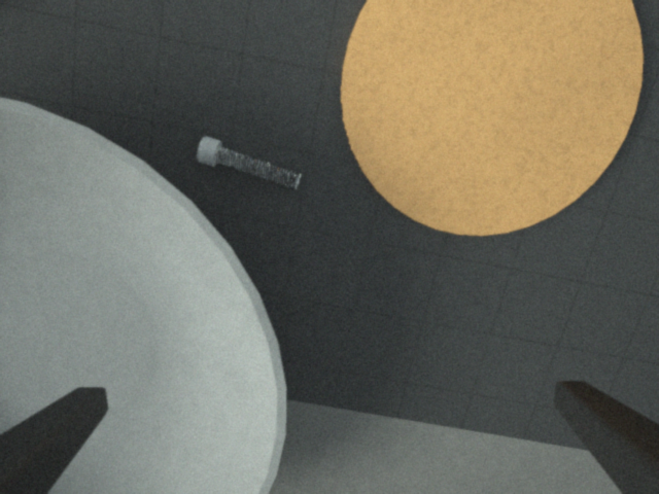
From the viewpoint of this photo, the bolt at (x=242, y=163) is 0.155 metres away.
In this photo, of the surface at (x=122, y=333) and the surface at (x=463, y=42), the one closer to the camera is the surface at (x=463, y=42).
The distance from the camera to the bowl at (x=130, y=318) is 0.174 metres.
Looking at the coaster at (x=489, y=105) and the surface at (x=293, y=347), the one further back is the surface at (x=293, y=347).
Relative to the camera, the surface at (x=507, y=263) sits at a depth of 0.172 metres.
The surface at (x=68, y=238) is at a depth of 0.165 metres.
